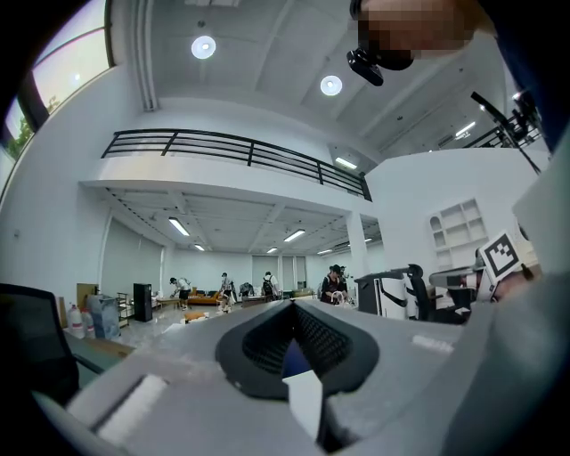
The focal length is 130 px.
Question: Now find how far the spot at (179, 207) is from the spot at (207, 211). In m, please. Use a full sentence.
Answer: The actual distance between the spot at (207, 211) and the spot at (179, 207) is close to 0.685 m.

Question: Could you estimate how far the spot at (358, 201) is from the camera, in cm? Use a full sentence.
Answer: Measured from the camera, the spot at (358, 201) is 270.2 cm away.

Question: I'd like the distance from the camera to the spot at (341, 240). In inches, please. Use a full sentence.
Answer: The z-distance from the camera to the spot at (341, 240) is 221.3 in.

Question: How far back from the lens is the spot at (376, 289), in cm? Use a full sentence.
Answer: The spot at (376, 289) lies at roughly 157.7 cm from the camera.

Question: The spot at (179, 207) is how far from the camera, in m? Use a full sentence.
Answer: The z-distance from the camera to the spot at (179, 207) is 2.056 m.

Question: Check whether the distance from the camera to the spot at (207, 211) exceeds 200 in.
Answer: No

